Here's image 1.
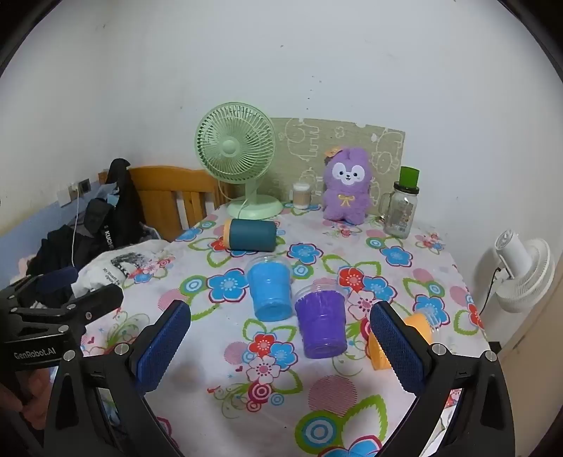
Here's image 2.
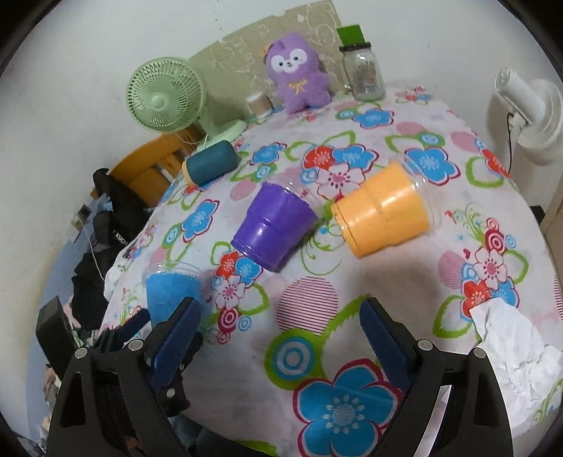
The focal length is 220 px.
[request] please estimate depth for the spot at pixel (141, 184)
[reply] Depth: 34.3 inches.
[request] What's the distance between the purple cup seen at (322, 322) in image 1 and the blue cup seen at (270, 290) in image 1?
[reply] I'd say 3.4 inches.
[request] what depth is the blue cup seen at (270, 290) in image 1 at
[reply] That's 11.4 inches.
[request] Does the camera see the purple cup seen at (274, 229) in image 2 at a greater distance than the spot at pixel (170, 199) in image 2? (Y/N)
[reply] N.
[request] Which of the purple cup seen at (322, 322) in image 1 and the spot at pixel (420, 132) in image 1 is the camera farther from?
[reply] The spot at pixel (420, 132) in image 1 is further away.
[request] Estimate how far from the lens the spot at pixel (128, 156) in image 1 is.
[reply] The depth is 33.7 inches.
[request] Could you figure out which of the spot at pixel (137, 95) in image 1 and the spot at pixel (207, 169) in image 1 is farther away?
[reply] The more distant is the spot at pixel (137, 95) in image 1.
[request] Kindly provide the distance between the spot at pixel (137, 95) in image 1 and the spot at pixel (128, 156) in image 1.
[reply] Just about 12.8 inches.
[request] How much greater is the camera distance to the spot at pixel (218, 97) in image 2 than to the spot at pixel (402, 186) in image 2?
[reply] My estimate is 16.4 inches.
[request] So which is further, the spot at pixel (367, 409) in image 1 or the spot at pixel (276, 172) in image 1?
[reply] The spot at pixel (276, 172) in image 1 is more distant.
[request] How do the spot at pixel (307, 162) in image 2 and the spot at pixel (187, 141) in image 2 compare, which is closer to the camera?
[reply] That would be the spot at pixel (307, 162) in image 2.
